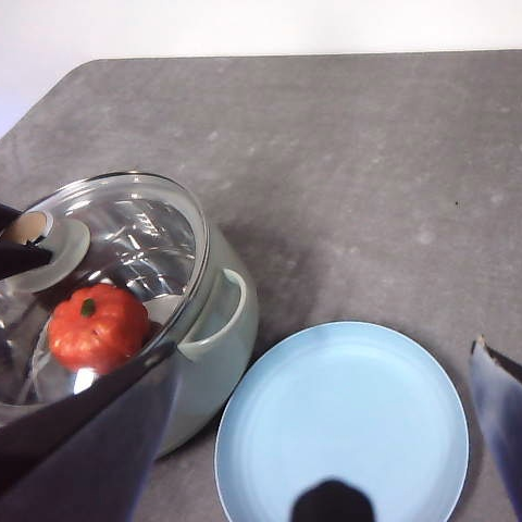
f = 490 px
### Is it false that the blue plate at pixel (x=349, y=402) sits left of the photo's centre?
Yes

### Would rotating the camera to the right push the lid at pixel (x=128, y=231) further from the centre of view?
Yes

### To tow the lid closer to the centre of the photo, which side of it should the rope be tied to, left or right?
Right

